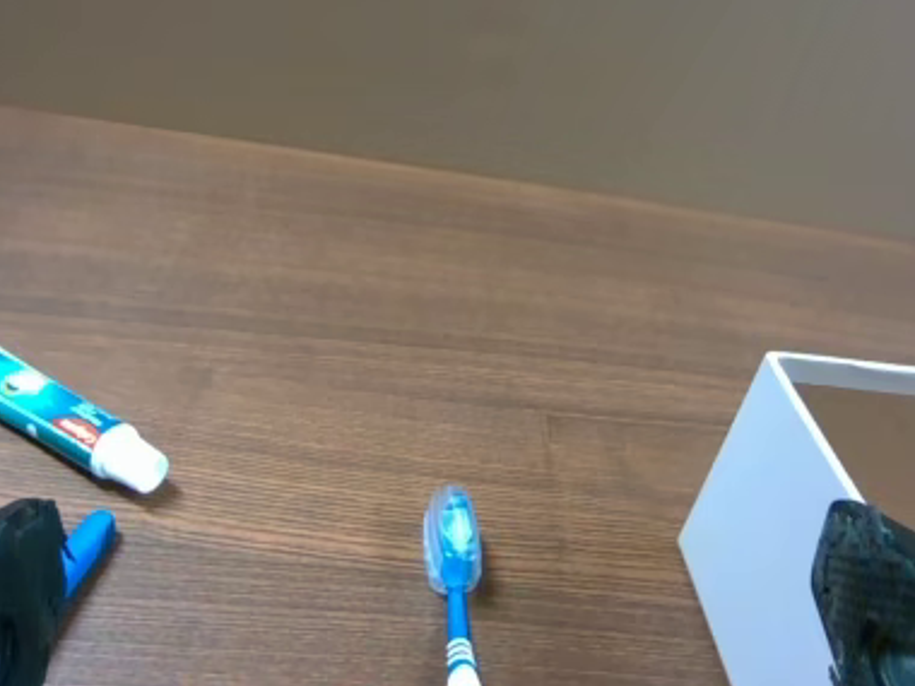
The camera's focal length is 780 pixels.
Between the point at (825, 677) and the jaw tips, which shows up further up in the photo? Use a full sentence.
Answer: The jaw tips are further up in the photo.
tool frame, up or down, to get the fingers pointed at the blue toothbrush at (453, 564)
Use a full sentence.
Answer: For pointing at the blue toothbrush at (453, 564), the required vertical shift in the gripper's own frame is down.
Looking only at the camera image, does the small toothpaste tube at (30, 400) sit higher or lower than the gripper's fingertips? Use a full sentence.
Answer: In the camera image, the small toothpaste tube at (30, 400) appears higher than the gripper's fingertips.
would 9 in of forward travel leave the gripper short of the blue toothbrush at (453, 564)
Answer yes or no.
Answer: no
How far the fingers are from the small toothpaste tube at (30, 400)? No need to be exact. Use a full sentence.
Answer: Measured from the fingertips, the small toothpaste tube at (30, 400) is 28 cm away.
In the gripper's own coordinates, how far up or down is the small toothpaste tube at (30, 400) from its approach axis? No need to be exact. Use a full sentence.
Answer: The gripper's vertical error to the small toothpaste tube at (30, 400), expressed in its own frame, is 12 cm down.
